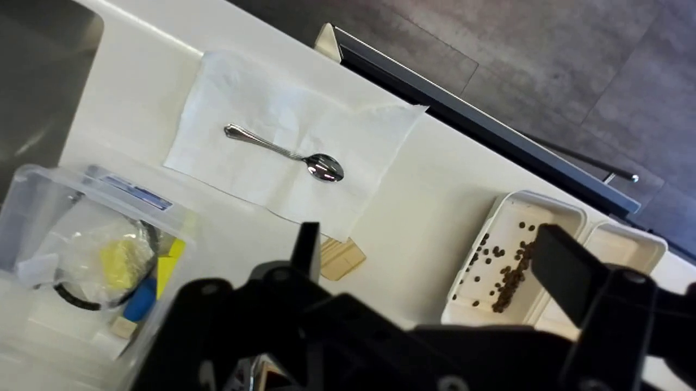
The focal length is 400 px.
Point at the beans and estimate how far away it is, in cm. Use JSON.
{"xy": [511, 283], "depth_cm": 62.7}
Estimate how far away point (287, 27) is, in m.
1.266
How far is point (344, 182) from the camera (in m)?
0.563
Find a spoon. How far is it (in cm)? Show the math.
Pixel: (307, 159)
Edge pixels: (230, 124), (343, 176)
Size in the image = sqrt((343 - 230)^2 + (176 - 124)^2) = 124 px
Actual size ≈ 16.7 cm
Distance = focal length * actual size / size in the image = 400 * 16.7 / 124 = 53.9 cm
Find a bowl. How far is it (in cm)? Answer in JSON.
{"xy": [563, 214], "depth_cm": 58.6}
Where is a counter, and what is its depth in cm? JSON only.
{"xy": [424, 228], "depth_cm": 59.9}
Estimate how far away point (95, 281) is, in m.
0.549
